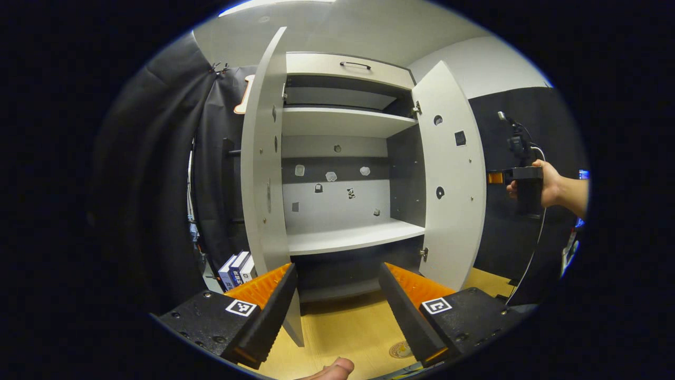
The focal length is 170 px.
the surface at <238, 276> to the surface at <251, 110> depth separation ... 246 millimeters
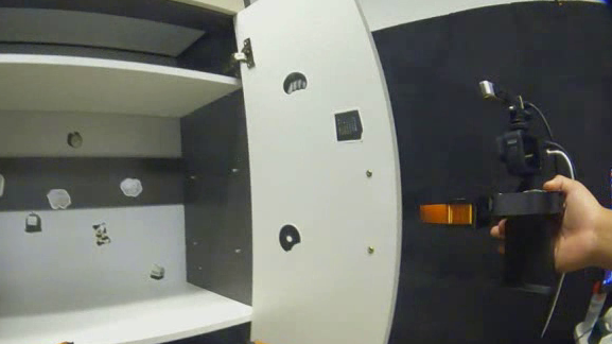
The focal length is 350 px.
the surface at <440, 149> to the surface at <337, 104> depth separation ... 853 millimeters
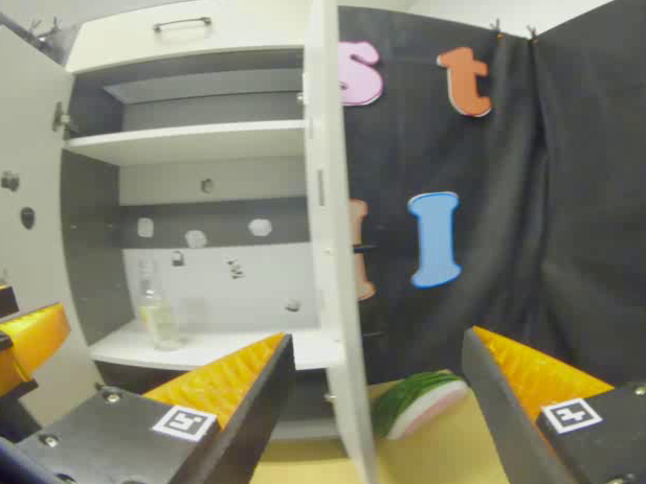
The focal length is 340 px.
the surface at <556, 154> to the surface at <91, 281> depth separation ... 347 millimeters
